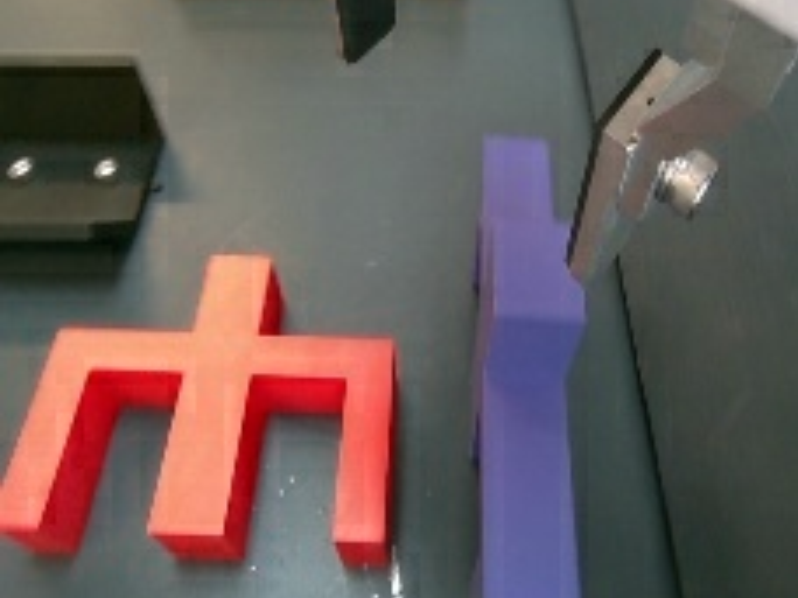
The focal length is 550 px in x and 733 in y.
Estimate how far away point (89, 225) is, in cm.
27.0
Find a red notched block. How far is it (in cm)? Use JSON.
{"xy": [222, 379], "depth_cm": 24.1}
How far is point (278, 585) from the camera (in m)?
0.232
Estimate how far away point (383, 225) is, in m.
0.319
